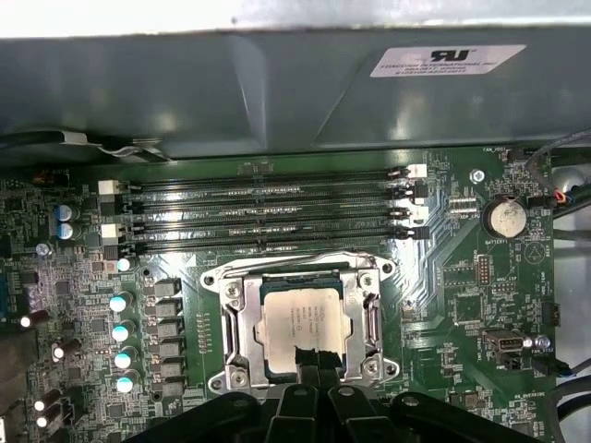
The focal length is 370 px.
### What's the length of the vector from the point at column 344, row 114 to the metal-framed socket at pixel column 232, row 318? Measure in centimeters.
Approx. 11.8 centimeters.

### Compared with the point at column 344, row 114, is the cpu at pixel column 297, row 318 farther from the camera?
Yes.

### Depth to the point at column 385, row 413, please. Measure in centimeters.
Approx. 10.4 centimeters.

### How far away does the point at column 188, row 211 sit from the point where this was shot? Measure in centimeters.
Approx. 18.9 centimeters.

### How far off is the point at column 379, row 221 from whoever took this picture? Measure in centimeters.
Approx. 19.5 centimeters.

